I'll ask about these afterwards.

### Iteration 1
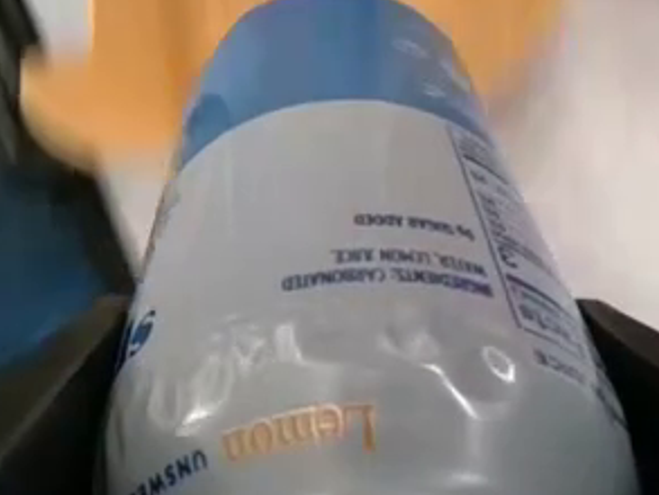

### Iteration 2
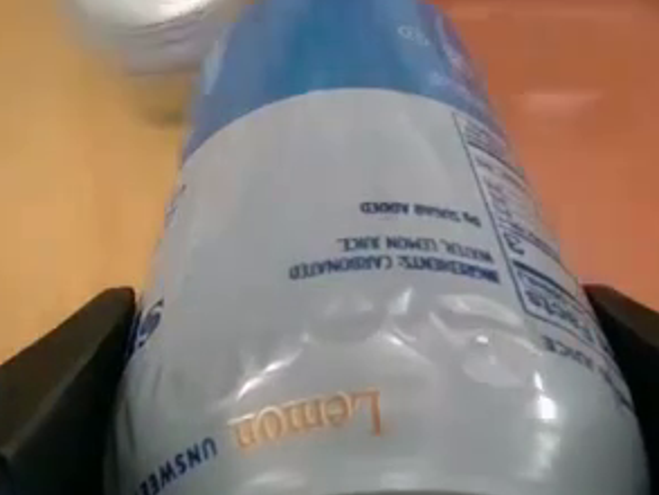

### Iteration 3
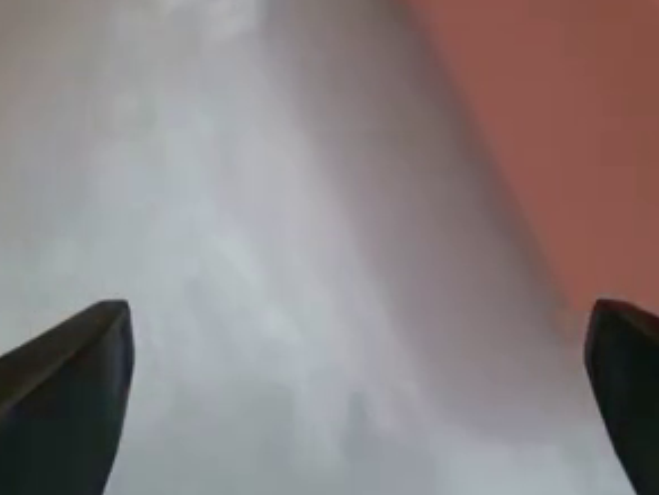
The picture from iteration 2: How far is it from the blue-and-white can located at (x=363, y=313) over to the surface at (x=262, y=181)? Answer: About 26 mm
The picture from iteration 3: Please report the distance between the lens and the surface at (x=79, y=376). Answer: About 83 mm
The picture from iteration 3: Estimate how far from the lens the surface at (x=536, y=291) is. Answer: About 219 mm
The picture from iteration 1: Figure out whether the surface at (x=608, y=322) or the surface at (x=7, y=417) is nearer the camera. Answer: The surface at (x=7, y=417)
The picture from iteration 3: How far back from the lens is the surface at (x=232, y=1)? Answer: About 230 mm
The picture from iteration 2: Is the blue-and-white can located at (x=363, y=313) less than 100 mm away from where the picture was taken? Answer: Yes
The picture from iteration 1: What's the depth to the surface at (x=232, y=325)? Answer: About 78 mm
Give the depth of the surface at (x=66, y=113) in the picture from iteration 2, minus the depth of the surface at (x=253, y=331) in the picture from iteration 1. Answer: 258 mm
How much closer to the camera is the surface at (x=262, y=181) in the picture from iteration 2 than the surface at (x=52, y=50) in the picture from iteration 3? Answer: 124 mm
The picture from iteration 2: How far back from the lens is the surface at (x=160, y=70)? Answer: About 230 mm
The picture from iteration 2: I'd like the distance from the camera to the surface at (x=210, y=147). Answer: About 107 mm
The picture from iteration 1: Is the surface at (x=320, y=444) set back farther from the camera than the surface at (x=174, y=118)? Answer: No
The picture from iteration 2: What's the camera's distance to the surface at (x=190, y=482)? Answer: About 73 mm
